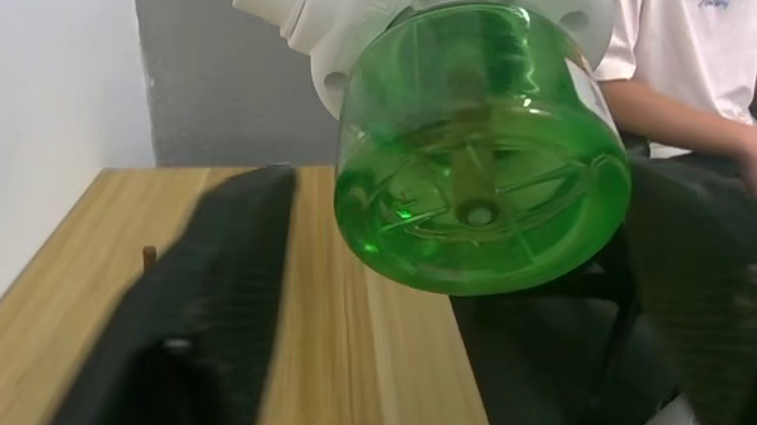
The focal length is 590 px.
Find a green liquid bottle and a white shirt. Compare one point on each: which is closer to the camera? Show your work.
Green liquid bottle: at (485, 169), depth ≈ 9.1 cm
White shirt: at (703, 24), depth ≈ 90.6 cm
Comparison: 9.1 < 90.6
Closer: green liquid bottle
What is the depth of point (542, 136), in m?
0.09
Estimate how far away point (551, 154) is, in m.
0.09
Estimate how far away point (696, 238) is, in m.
0.08
